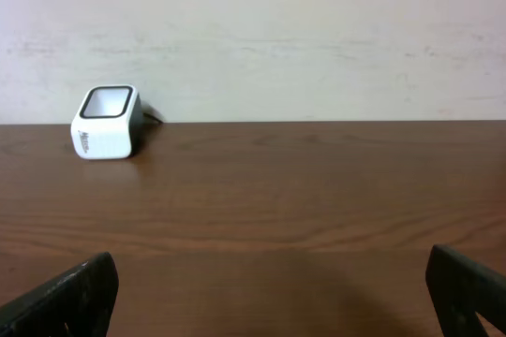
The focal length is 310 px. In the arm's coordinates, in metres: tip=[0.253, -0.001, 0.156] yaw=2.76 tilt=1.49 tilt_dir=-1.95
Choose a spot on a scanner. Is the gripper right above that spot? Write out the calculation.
Scanner: pixel (106, 123)
Where the gripper would land: below the picture
Gap right in the picture ≈ -0.247 m
Gap up in the picture ≈ 0.363 m
Picture right, in the arm's axes = (cos(yaw), sin(yaw)) = (cos(2.76), sin(2.76)) = (-0.928, 0.372)
Picture up, in the arm's axes = (-sin(yaw), cos(yaw)) = (-0.372, -0.928)
Move = gap right × picture right + gap up × picture up = -0.247 × (-0.928, 0.372) + 0.363 × (-0.372, -0.928) = (0.094, -0.429) m
New position = tip + move = (0.253, -0.001) + (0.094, -0.429) = (0.347, -0.430) m
Length of the move = √(0.094² + (-0.429)²) = 0.439 m
Lined up (within 0.02 m)? 0.439 ≥ 0.02, so no
